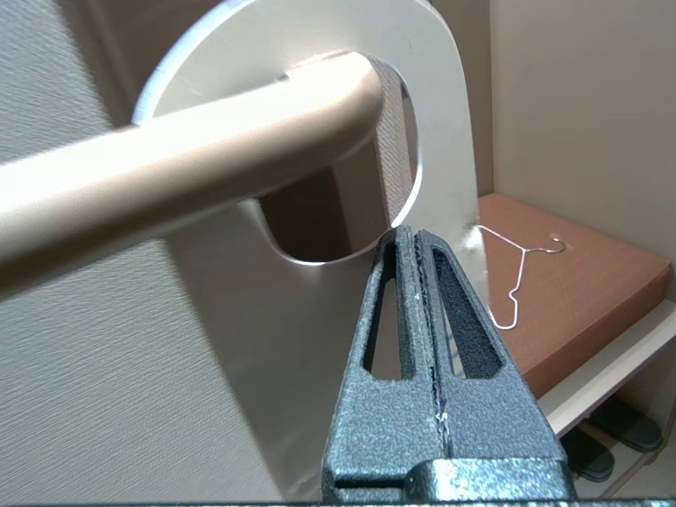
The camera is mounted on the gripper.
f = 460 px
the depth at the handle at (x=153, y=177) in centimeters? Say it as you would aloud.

seven centimetres

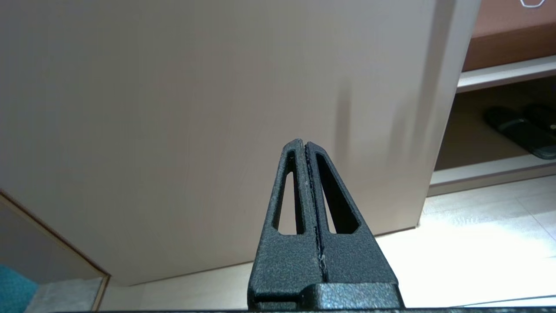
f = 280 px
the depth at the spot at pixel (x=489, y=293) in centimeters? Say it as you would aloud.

seventy-one centimetres

